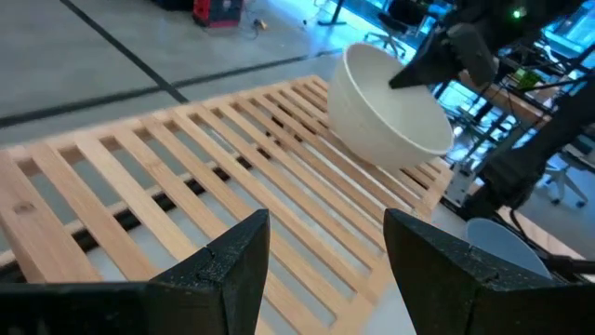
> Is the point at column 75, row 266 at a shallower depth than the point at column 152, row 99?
yes
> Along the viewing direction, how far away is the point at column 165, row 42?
8.5 ft
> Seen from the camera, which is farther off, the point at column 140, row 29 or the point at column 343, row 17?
the point at column 343, row 17
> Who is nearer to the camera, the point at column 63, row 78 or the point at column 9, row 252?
the point at column 9, row 252
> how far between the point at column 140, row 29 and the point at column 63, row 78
3.5 ft
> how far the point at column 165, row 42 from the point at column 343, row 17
10.5 ft
